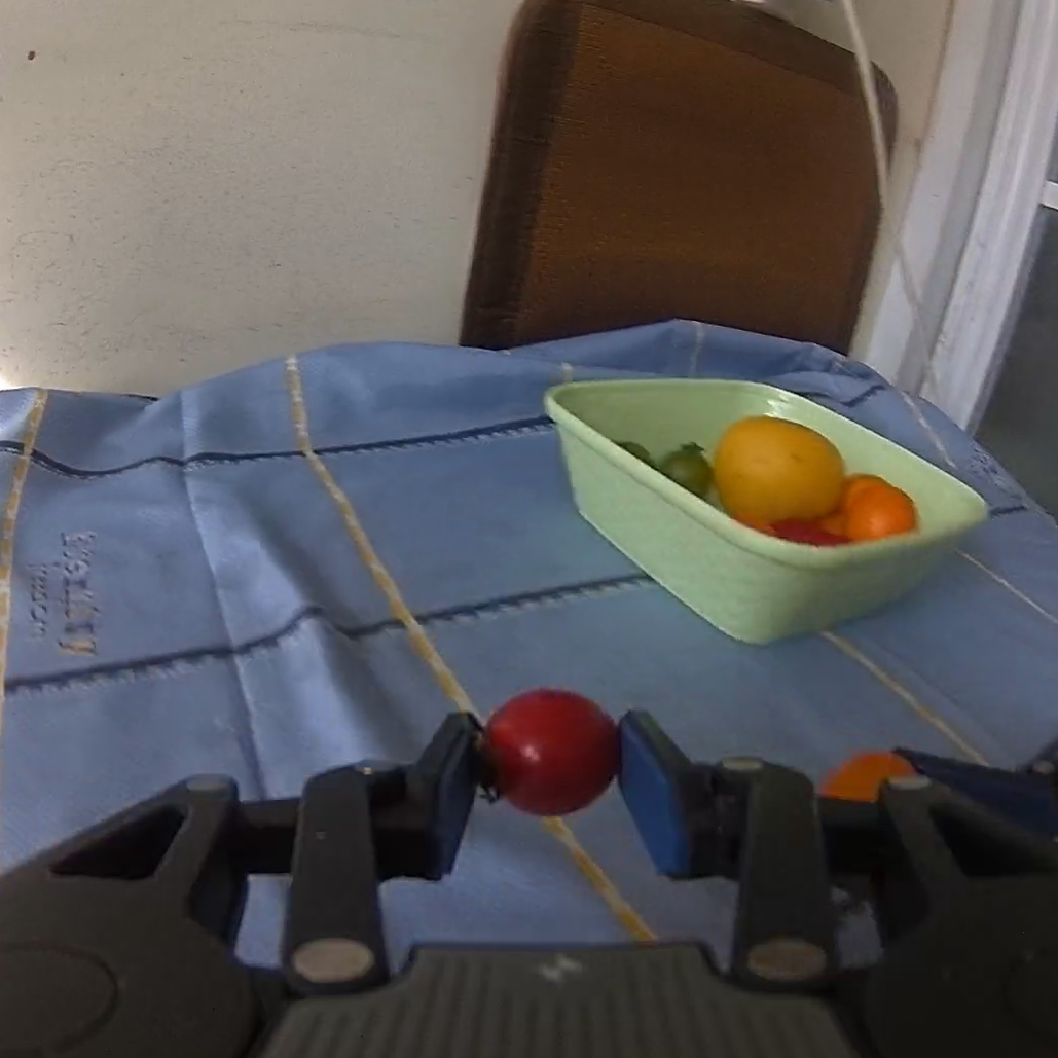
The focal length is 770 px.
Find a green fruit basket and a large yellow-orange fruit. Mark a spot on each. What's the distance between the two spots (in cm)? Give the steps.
Green fruit basket: at (759, 585), depth ≈ 26.6 cm
Large yellow-orange fruit: at (776, 470), depth ≈ 32.7 cm
Offset in the image plane ≈ 5.4 cm
Depth offset = 32.7 - 26.6 = 6.1 cm
Straight-line distance = √(offset in the image plane² + depth offset²) = √(5.4² + 6.1²) = 8.1 cm
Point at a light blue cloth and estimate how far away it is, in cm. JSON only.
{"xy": [199, 614], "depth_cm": 24.8}
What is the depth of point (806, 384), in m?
0.58
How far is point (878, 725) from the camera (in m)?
0.26
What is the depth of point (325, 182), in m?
0.40
